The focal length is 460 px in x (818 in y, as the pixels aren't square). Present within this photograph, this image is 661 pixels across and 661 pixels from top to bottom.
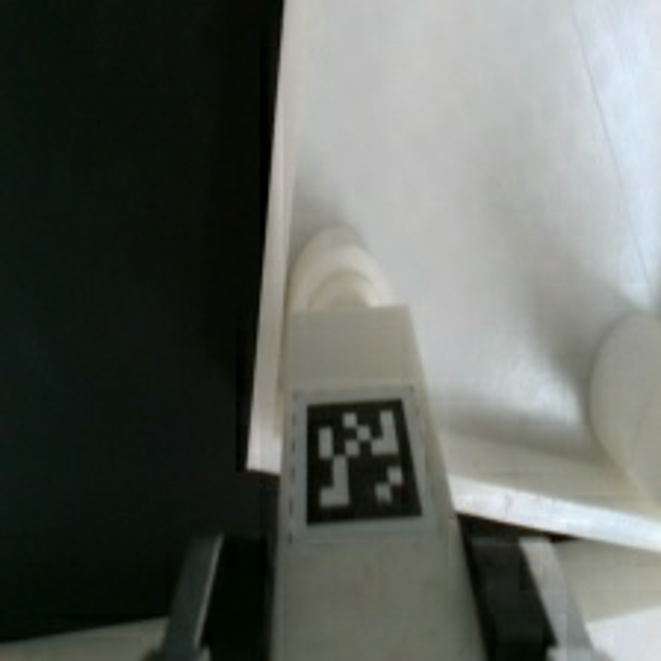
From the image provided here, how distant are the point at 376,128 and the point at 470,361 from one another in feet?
0.19

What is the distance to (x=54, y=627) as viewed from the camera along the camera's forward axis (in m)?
0.17

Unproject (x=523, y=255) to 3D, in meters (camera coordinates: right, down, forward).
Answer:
(0.066, -0.014, 0.164)

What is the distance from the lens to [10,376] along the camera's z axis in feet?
0.51

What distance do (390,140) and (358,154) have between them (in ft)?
0.04

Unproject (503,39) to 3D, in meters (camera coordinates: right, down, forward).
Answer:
(0.055, -0.053, 0.153)

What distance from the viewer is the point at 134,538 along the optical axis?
0.553 feet

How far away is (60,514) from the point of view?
0.541 ft

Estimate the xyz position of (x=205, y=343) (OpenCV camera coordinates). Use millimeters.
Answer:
(-45, 4, 161)

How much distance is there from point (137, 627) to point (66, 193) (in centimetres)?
8.8

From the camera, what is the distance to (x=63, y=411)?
0.525 feet

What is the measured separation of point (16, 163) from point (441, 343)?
5.64 inches

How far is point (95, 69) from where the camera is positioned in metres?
0.15

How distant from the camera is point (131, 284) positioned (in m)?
0.16

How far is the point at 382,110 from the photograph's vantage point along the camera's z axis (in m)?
0.15

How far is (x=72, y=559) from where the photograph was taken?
0.17 metres

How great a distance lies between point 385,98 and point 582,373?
3.65 inches

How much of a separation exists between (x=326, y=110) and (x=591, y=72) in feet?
0.29
